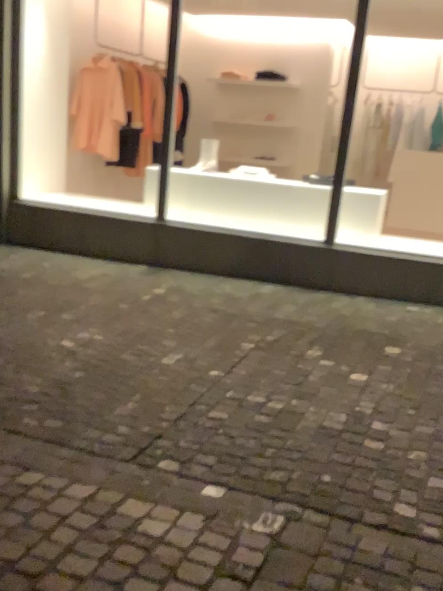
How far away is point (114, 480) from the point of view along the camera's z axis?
2789 millimetres

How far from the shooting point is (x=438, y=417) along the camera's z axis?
3.65 m

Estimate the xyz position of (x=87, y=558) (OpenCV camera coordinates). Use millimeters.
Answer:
(-423, 834, 2248)

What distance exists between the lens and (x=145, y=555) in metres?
2.30

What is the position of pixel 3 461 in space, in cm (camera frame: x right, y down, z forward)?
(-88, 67, 286)

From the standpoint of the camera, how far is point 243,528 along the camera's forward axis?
8.30 ft

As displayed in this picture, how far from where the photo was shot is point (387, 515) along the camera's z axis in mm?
2700

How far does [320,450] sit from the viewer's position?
10.5 ft

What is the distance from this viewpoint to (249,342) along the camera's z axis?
15.0 feet

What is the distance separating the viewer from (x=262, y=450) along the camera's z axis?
316 cm

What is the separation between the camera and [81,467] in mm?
2874

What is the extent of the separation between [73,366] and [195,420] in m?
0.90

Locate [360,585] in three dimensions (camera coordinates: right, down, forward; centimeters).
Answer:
(44, 91, 225)
